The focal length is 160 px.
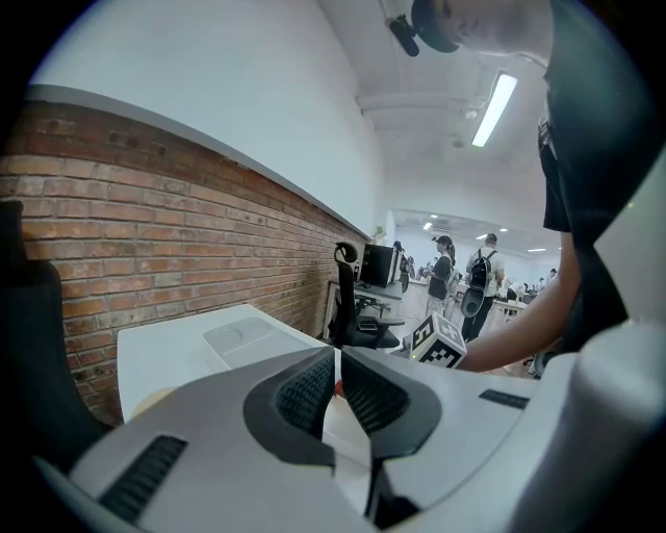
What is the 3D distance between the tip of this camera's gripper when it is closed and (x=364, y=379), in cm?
3.9

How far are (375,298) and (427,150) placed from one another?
9.206 feet

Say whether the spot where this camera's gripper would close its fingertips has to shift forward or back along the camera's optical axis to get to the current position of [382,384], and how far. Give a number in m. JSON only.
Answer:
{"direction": "back", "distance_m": 0.049}

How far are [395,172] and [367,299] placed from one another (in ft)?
9.02

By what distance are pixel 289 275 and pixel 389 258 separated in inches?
45.91

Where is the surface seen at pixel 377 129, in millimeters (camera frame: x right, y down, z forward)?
(675, -2211, 1996)

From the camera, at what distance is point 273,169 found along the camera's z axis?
657mm

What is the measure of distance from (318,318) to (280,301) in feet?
2.50

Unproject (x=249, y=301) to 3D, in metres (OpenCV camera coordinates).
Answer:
(-0.496, 0.198, 0.830)

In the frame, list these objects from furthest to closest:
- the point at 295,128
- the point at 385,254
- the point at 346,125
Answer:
the point at 385,254, the point at 346,125, the point at 295,128

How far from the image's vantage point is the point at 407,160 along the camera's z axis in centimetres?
271.0

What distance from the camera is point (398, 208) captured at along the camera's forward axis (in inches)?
115.68

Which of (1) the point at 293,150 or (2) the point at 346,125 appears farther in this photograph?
(2) the point at 346,125

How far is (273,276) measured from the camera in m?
0.98

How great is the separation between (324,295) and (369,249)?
76.2 cm

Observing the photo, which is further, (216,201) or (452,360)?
(216,201)

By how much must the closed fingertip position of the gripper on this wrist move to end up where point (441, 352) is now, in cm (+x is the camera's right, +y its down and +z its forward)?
(14.3, 6.8, 7.2)

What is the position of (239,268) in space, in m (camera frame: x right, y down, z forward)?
(-0.496, 0.005, 0.746)

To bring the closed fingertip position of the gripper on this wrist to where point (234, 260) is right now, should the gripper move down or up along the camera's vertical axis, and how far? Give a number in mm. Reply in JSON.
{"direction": "up", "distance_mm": 86}

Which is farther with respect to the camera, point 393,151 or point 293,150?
point 393,151

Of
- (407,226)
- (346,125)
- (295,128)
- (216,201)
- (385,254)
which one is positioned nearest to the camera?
(216,201)

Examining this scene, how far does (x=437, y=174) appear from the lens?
99.37 inches

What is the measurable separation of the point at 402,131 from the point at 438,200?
1453 millimetres

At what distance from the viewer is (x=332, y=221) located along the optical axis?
1593mm

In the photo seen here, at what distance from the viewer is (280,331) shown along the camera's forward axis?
1.457 feet

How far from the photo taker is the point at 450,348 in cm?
17.8

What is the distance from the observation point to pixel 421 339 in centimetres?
21.5
